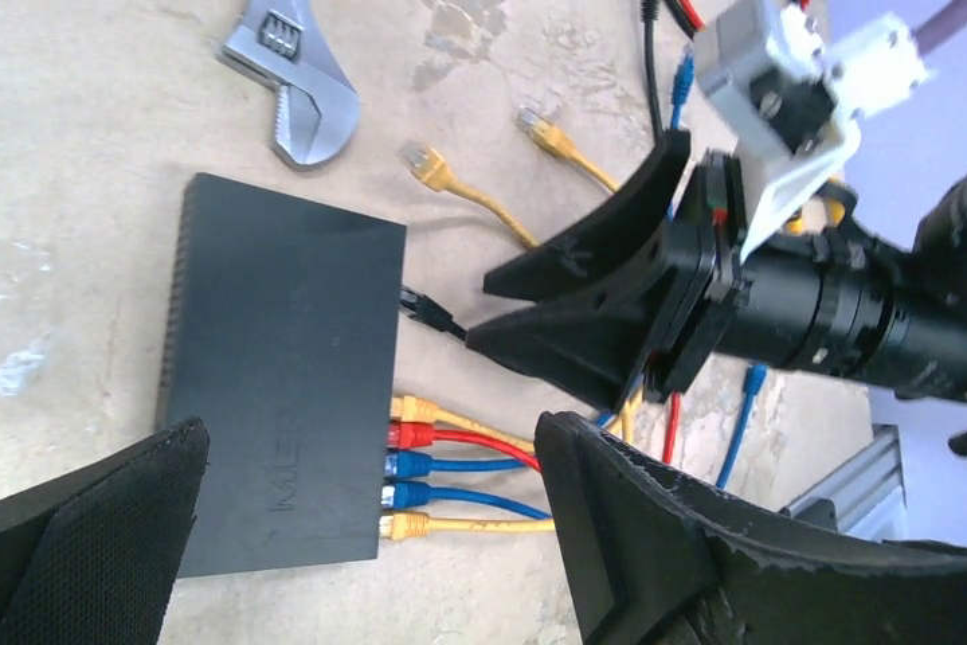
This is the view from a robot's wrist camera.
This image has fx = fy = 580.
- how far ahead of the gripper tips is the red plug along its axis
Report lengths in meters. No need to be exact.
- ~0.07 m
